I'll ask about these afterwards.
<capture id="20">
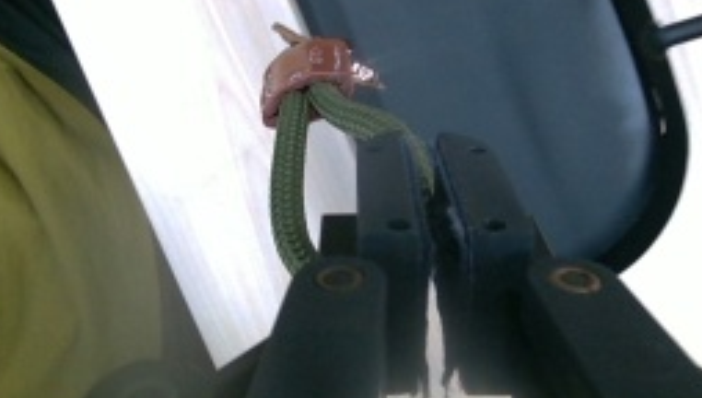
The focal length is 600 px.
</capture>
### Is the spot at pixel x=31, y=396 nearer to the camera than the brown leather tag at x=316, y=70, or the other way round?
When the brown leather tag at x=316, y=70 and the spot at pixel x=31, y=396 are compared by distance to the camera, the closer is the brown leather tag at x=316, y=70.

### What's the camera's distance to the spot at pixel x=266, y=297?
The distance from the camera to the spot at pixel x=266, y=297 is 35.6 cm.

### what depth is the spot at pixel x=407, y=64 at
The range from the camera to the spot at pixel x=407, y=64 is 31.7 cm.

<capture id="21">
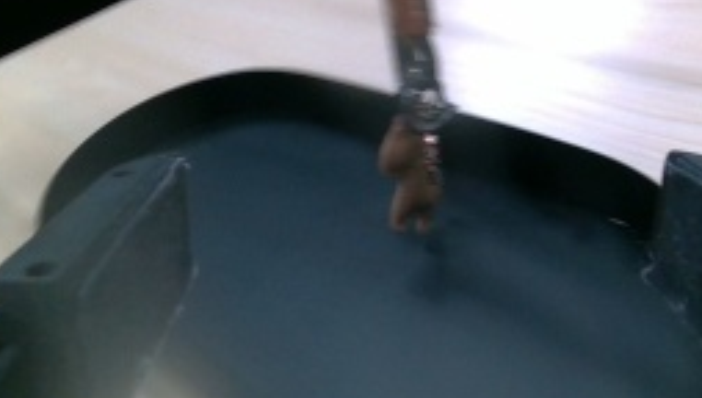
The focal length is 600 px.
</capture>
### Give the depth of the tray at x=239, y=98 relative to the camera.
The estimated depth of the tray at x=239, y=98 from the camera is 33.9 cm.

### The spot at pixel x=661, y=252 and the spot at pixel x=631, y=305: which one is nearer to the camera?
In the depth comparison of the spot at pixel x=661, y=252 and the spot at pixel x=631, y=305, the closer one is the spot at pixel x=661, y=252.

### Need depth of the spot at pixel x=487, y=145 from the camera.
The camera sees the spot at pixel x=487, y=145 at a depth of 26.0 cm.

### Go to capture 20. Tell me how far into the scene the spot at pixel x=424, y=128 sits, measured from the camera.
From the lens, the spot at pixel x=424, y=128 is about 32.4 cm away.

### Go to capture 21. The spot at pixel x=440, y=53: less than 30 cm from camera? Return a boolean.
false

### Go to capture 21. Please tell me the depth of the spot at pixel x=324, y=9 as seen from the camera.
Measured from the camera, the spot at pixel x=324, y=9 is 45.6 cm away.

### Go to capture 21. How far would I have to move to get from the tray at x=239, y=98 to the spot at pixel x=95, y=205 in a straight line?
distance from the tray at x=239, y=98 to the spot at pixel x=95, y=205 is roughly 26.5 cm

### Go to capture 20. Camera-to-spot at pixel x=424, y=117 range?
The camera depth at the spot at pixel x=424, y=117 is 32.3 cm.

